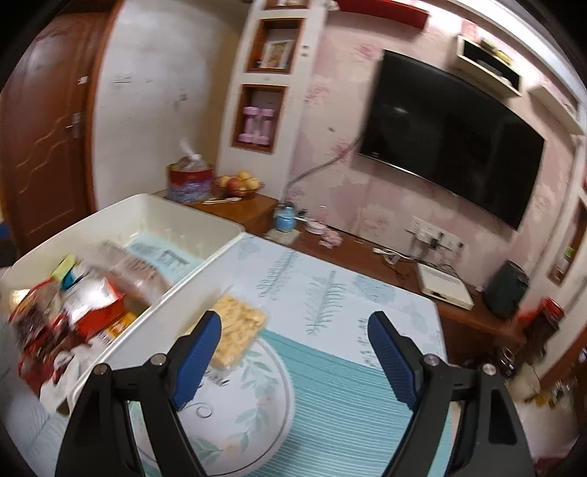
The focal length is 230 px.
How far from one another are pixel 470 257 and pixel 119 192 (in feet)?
8.961

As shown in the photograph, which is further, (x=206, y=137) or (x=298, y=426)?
(x=206, y=137)

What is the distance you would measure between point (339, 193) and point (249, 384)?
1.143 m

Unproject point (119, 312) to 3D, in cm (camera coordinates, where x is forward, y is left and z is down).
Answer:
(15.2, 15.7, 5.4)

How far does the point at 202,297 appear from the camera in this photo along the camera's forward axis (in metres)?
0.244

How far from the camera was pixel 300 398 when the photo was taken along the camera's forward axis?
0.201m

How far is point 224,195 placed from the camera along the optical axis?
107.9cm

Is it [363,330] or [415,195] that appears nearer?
[363,330]

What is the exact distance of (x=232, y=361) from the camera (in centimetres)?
20.5

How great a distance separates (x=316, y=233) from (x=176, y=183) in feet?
2.447

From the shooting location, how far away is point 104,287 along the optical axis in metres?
0.142

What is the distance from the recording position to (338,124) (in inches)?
40.64

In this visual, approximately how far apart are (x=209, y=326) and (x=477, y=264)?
149.8cm

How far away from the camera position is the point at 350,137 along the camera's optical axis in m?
1.042

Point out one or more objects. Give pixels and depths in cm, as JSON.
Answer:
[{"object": "white bin", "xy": [191, 294], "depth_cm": 21.3}, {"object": "yellow snack pack", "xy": [239, 330], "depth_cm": 23.1}]

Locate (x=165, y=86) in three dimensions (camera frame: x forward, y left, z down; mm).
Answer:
(1396, 1194, -1543)

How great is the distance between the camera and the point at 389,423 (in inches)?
7.03

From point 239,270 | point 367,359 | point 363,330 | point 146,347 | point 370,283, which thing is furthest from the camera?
point 370,283
